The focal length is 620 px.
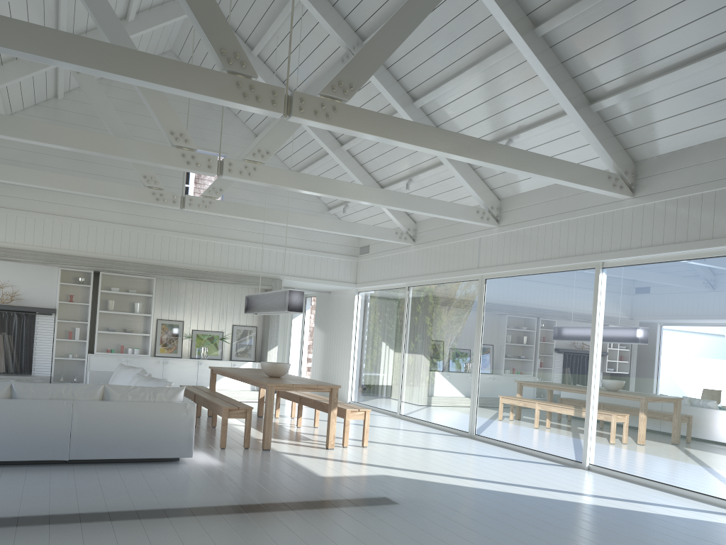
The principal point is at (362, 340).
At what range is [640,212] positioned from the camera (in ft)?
22.2

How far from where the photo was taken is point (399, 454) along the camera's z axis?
7.38 metres

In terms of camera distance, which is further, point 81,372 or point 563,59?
point 81,372

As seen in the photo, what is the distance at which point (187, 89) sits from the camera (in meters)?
4.72

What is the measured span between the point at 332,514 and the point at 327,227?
6485 mm

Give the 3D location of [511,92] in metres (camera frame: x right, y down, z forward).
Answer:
(1.70, -2.84, 7.14)

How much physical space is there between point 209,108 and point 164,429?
7.74m

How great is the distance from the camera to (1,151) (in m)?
10.2

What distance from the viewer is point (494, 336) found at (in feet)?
29.2

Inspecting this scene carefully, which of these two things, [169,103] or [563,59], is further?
[169,103]

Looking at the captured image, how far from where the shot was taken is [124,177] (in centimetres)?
1100

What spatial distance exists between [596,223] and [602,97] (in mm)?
1460

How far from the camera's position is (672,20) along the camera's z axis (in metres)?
5.34

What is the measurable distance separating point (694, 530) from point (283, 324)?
10036 mm

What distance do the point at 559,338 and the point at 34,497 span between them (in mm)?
5925

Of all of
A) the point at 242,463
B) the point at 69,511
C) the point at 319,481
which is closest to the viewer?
the point at 69,511

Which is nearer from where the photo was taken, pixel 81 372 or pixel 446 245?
pixel 446 245

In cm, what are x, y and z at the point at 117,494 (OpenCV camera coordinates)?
(-187, 117, 476)

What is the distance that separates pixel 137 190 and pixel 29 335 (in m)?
4.20

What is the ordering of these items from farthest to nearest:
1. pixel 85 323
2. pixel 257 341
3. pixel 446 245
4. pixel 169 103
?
pixel 257 341 > pixel 85 323 > pixel 446 245 > pixel 169 103

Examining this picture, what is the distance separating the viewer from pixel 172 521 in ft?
13.7

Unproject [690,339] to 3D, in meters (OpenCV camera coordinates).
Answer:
(3.26, -0.02, 6.22)

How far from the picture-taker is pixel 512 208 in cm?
867
